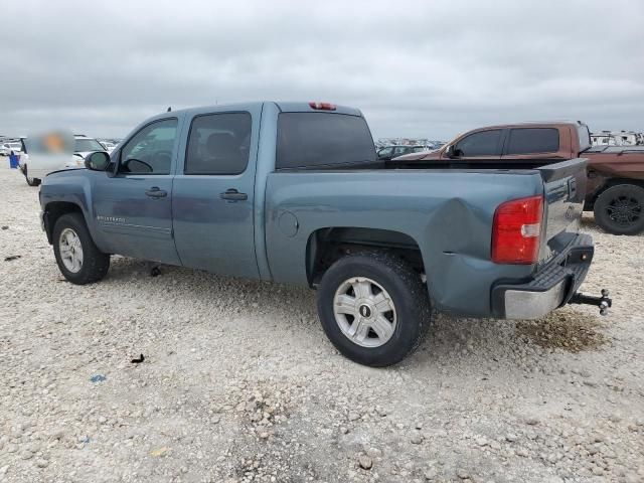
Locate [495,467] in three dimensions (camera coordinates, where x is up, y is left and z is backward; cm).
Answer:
(-114, -87, -250)

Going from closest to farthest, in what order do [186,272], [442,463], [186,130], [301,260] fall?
[442,463] < [301,260] < [186,130] < [186,272]

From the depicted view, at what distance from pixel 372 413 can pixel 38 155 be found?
44.3 feet

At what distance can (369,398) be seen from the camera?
3.12 m

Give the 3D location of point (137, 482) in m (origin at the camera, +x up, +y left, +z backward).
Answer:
(-1.17, 0.90, -2.42)

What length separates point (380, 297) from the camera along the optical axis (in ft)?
10.9

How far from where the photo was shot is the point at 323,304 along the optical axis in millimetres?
3541

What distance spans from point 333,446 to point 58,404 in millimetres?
1748

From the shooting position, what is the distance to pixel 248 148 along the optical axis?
3895 mm

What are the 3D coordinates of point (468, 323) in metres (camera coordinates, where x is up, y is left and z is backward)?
(-0.70, -1.25, -4.23)

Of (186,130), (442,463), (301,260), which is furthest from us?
(186,130)

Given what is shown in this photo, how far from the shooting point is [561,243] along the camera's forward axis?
135 inches

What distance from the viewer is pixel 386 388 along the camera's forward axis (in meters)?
3.23

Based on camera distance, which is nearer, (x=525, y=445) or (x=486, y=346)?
(x=525, y=445)

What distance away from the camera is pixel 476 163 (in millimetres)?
4449

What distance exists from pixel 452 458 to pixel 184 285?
3.53 m

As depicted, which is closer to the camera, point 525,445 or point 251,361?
point 525,445

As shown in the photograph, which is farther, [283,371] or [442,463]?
[283,371]

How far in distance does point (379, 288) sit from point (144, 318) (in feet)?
7.60

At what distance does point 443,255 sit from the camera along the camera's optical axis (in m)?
2.96

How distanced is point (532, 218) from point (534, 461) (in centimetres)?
126

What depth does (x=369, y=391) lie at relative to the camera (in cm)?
320

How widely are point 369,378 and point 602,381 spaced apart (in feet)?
5.05
